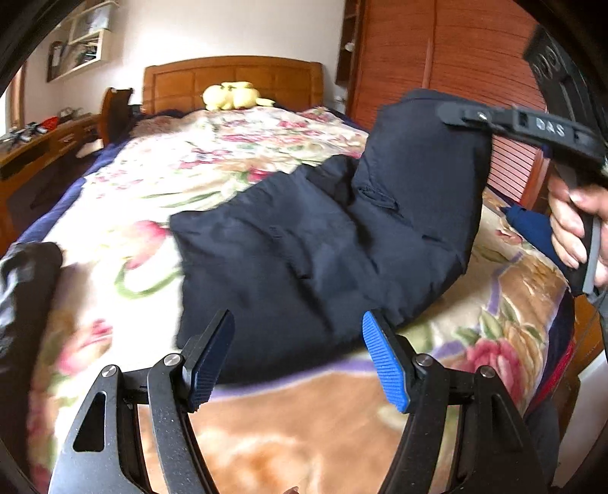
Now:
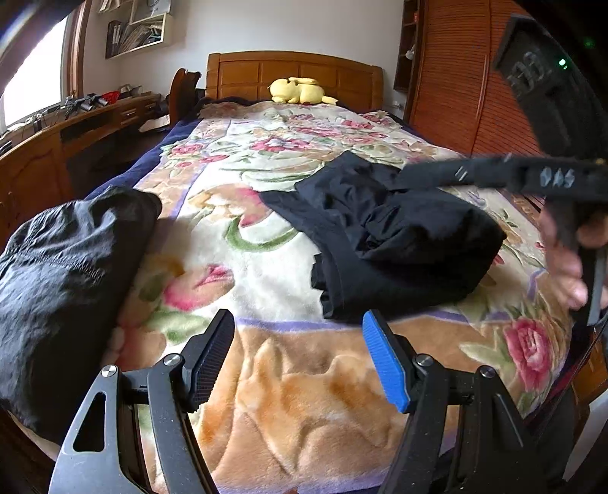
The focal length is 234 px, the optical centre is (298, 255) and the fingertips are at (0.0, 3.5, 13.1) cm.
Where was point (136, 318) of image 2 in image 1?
[41, 382]
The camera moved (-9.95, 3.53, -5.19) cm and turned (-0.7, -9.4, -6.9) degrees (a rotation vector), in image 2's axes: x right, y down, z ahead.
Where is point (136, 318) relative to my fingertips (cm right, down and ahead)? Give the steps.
In image 1: (41, 382)
Lens distortion: too large to triangulate
Depth by eye ≈ 19.3 cm
Right of the camera ≈ -16.8 cm
Down from the camera ≈ 6.5 cm
From the fingertips = (right, down, depth) - fingertips = (-16.8, 6.5, 19.3) - (0.0, 3.5, 13.1) = (-16.8, 3.0, 6.2) cm
Between the fingers? no
